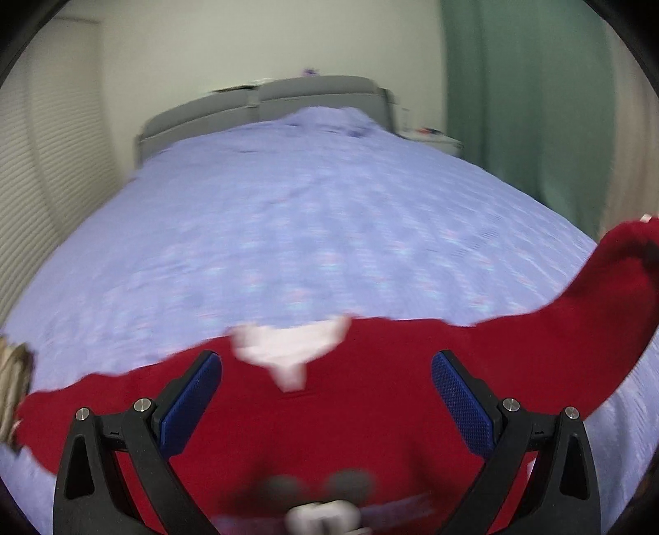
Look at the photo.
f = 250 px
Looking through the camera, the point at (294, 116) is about 117 centimeters away.
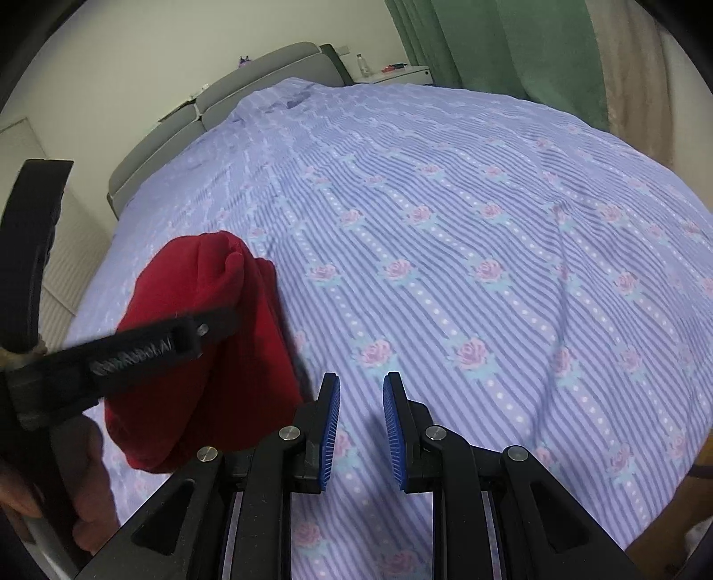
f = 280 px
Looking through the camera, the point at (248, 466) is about 7 centimeters away.
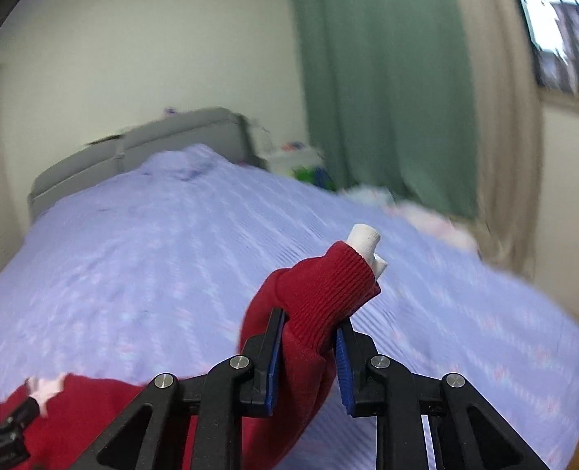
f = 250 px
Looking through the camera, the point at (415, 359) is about 22 centimeters away.
